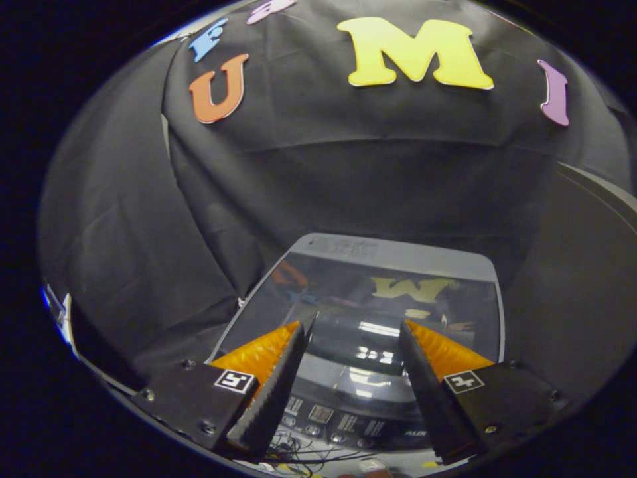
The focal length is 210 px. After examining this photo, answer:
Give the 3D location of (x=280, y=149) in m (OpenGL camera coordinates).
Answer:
(-0.131, 0.321, -0.612)

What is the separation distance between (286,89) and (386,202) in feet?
1.66

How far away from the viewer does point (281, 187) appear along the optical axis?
70.4cm

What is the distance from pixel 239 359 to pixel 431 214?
0.62m

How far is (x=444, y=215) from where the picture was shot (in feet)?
1.79

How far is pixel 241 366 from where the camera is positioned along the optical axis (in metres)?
0.09

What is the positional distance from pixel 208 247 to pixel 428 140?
101.8 cm

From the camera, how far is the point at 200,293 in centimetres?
96.9

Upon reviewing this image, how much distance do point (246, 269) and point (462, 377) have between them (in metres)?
1.09

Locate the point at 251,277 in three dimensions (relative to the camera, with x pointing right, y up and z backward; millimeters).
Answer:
(-364, -227, -1083)

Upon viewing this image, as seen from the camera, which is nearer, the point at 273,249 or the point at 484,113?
the point at 484,113

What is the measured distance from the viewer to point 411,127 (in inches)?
16.97

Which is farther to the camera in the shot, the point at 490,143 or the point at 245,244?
the point at 245,244

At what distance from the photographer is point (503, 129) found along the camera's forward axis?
0.31 metres

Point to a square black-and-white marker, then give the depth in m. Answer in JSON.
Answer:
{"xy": [235, 380], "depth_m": 0.069}

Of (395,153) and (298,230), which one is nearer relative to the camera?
(395,153)

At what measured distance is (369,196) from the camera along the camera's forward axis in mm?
605

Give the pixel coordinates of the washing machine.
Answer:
(363, 292)

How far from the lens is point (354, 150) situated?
53.2 cm
